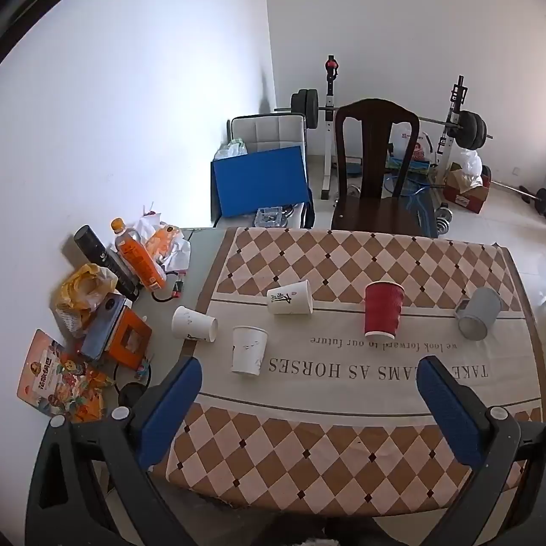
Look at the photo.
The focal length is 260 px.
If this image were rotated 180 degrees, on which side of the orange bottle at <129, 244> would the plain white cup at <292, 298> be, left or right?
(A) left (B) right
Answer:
A
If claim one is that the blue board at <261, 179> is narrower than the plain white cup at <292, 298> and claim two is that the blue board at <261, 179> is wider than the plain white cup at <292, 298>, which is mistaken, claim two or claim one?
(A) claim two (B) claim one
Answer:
B
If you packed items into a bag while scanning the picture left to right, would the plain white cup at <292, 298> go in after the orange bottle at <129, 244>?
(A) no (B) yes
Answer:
B
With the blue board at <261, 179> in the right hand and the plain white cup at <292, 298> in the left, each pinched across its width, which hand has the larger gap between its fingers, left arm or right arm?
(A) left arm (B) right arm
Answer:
B
